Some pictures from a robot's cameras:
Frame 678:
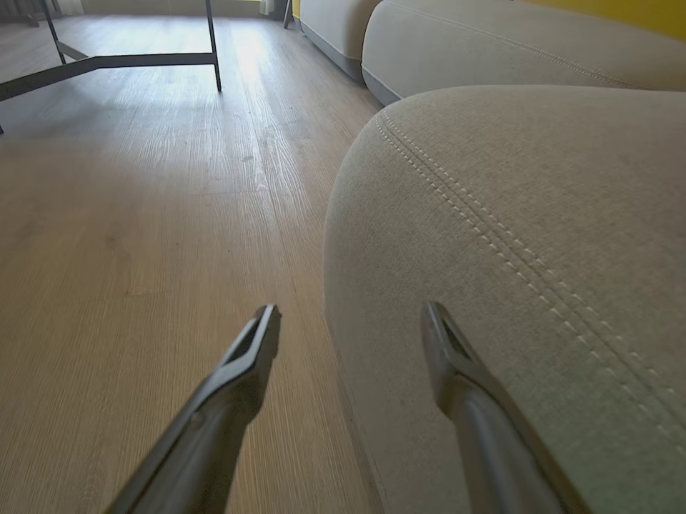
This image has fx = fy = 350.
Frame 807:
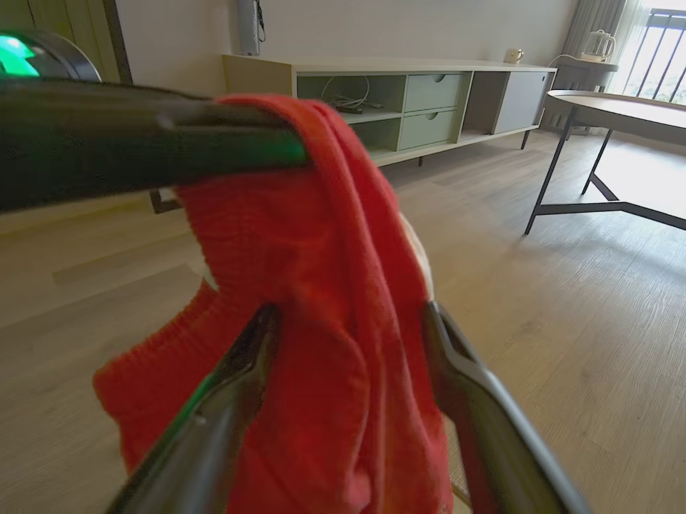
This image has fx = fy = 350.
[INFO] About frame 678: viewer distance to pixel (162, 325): 496 mm
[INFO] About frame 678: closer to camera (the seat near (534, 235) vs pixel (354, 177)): the seat near (534, 235)
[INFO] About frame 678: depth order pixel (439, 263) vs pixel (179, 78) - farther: pixel (179, 78)
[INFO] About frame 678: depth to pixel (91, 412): 399 mm
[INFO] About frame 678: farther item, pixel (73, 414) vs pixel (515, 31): pixel (515, 31)
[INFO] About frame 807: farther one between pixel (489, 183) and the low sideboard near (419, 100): pixel (489, 183)
